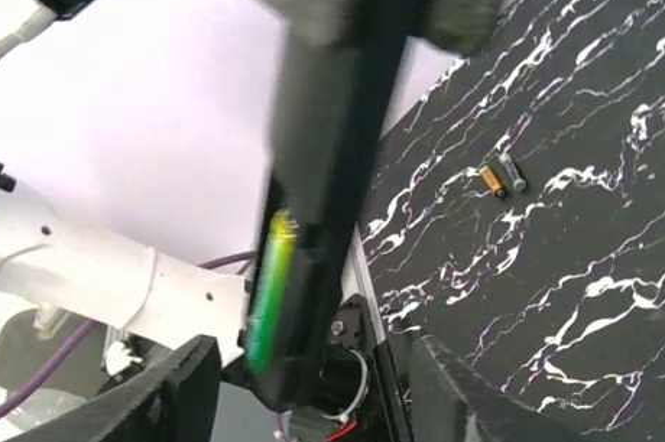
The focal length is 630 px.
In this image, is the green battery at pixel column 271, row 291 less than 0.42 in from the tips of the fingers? no
